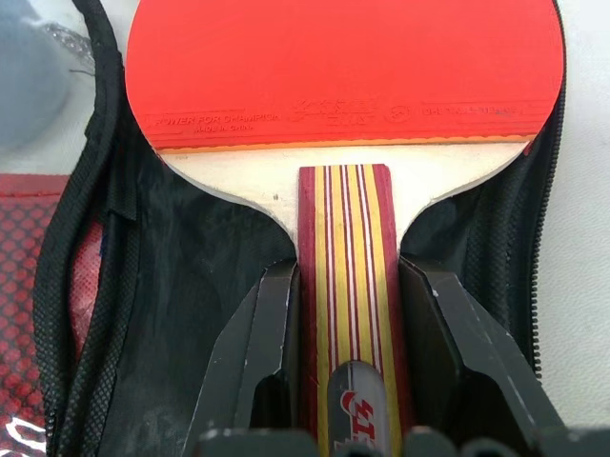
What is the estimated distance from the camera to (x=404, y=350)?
0.263ft

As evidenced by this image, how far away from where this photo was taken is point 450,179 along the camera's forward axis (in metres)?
0.103

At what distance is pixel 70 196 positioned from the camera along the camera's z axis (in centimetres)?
13.4

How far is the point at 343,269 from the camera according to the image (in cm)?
8.7

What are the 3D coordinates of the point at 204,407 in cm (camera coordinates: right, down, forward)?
(-1.4, 2.6, 5.5)

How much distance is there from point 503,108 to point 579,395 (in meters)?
0.083

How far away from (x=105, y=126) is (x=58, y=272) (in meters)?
0.062

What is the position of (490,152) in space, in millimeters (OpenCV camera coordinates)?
(54, -22, 106)

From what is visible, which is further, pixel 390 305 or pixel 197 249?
pixel 197 249

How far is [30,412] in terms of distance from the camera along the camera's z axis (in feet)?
0.361

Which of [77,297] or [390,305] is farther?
[77,297]

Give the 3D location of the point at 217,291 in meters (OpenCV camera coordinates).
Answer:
(-0.026, 0.020, 0.120)

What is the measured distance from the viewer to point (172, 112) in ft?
0.365

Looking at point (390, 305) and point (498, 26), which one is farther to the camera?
point (498, 26)

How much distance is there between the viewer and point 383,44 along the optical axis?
113 mm

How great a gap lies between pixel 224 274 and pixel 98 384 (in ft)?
0.163

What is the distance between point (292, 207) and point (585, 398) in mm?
94

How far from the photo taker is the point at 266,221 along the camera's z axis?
4.97 inches

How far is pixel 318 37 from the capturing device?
11.4cm

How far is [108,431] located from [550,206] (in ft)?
0.509

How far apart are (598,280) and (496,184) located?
0.134ft
